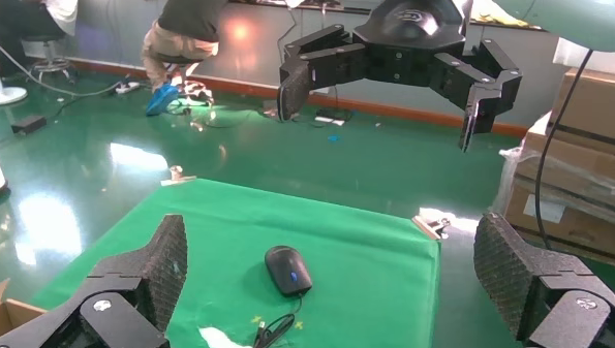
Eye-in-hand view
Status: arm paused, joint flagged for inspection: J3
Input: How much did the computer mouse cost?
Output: Can't tell from the photo
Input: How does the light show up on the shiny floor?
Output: As bright white reflections
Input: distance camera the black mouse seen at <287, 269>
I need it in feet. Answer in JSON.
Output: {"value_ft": 2.3}
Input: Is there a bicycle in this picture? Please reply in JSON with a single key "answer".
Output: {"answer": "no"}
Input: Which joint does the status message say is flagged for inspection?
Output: The joint flagged for inspection is J3.
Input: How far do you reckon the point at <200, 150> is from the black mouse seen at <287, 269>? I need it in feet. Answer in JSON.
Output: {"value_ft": 7.6}
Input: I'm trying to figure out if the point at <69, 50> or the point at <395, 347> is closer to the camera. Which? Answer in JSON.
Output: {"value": "point at <395, 347>"}
